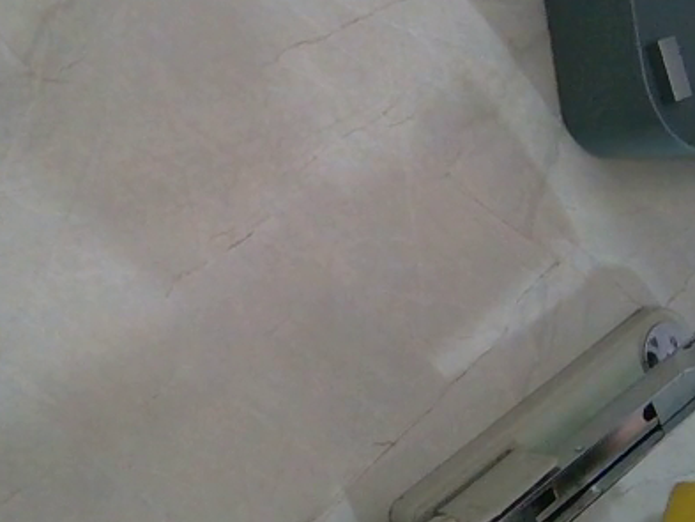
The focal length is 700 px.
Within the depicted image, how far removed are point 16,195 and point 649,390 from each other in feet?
0.687

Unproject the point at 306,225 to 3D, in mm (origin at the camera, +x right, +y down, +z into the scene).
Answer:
(-13, -11, 212)

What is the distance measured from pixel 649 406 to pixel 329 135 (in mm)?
141

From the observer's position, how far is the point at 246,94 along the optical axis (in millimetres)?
207

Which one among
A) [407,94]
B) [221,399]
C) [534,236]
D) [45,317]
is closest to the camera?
[45,317]

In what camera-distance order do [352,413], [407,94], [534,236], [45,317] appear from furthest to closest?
[534,236] → [407,94] → [352,413] → [45,317]

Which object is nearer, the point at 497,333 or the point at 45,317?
the point at 45,317

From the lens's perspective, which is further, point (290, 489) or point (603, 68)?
point (603, 68)

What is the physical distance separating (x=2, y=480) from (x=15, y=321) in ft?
0.126

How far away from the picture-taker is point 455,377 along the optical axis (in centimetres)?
23.4

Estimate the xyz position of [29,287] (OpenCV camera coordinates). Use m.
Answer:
(-0.080, 0.007, 0.170)

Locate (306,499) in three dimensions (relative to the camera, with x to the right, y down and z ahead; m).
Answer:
(-0.012, 0.070, 0.203)

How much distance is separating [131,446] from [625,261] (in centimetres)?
20.3

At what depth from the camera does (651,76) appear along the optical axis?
302 mm

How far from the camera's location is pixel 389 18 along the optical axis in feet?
0.777

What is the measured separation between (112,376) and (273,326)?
4.8 cm

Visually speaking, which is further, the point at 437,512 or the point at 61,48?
the point at 437,512

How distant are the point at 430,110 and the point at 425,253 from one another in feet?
0.164

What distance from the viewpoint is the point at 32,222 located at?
0.172 meters

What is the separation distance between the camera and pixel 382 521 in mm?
215

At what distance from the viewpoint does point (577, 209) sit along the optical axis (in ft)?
0.894

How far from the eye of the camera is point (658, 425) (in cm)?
24.0

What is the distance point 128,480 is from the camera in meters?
0.178
